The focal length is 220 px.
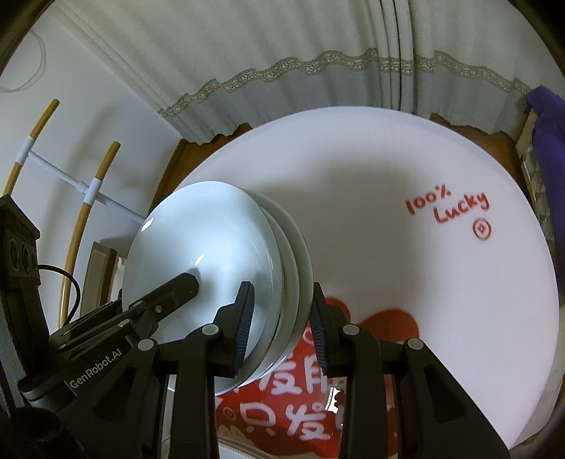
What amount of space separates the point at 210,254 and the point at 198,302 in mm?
38

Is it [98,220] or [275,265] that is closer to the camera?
[275,265]

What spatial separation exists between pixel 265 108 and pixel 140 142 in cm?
92.4

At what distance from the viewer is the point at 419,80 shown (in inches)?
23.83

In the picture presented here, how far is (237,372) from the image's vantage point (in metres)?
0.07

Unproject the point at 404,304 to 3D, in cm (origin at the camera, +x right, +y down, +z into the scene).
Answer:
(10.0, 5.7, 14.4)

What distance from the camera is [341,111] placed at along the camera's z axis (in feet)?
0.74

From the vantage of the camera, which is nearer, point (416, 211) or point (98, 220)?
point (416, 211)

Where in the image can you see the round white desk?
(388,176)

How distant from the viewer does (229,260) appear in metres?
0.15

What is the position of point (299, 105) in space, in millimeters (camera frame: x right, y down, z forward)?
(117, -687, 1032)

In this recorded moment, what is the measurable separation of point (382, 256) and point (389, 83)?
919 mm

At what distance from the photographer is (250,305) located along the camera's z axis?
10.4cm

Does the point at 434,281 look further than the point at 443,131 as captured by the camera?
No

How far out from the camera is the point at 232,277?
0.483ft

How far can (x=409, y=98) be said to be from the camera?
0.70 metres

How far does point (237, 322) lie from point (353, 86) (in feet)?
3.55

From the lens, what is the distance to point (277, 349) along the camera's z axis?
0.10 m
